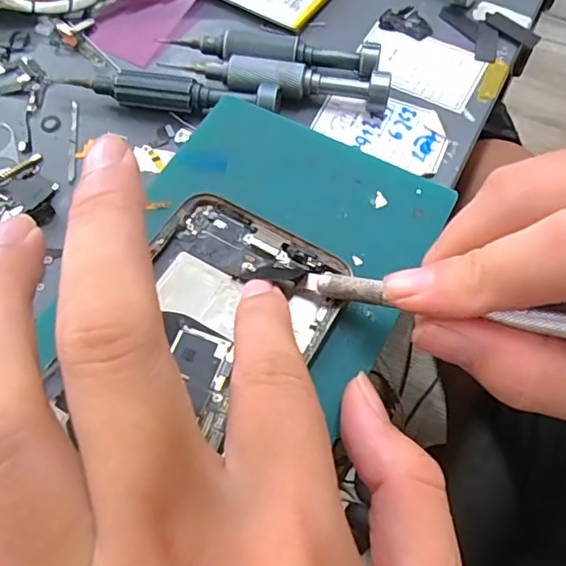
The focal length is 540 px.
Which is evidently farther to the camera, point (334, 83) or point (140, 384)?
point (334, 83)

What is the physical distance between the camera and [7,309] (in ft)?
0.355

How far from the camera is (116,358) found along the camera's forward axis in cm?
10.1

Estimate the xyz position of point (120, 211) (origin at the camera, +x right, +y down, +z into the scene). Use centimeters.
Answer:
(-3.6, -1.6, 11.9)

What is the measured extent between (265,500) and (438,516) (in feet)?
0.184

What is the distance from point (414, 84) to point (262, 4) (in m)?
0.090

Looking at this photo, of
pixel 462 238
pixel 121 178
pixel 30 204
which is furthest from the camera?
pixel 30 204

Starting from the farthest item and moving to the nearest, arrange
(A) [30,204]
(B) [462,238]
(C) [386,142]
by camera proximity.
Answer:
(C) [386,142]
(A) [30,204]
(B) [462,238]

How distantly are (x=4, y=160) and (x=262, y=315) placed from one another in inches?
6.04

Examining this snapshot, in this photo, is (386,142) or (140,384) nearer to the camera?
(140,384)

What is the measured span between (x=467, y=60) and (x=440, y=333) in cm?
16.9

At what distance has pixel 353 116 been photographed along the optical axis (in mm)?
248

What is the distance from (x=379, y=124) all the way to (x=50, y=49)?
0.550 ft

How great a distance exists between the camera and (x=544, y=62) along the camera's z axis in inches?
50.11

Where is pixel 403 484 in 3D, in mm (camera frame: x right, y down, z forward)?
(32, 53, 143)

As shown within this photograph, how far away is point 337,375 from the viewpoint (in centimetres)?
17.6

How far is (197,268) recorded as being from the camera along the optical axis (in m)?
0.192

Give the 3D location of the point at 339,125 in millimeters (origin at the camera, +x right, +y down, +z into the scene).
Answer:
(26, -72, 246)

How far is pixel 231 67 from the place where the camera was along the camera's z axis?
0.246m

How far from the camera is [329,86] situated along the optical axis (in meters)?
0.243

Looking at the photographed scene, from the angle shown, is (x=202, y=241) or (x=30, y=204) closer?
(x=202, y=241)

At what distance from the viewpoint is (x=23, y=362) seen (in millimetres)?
104

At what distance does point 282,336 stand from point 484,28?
0.212m
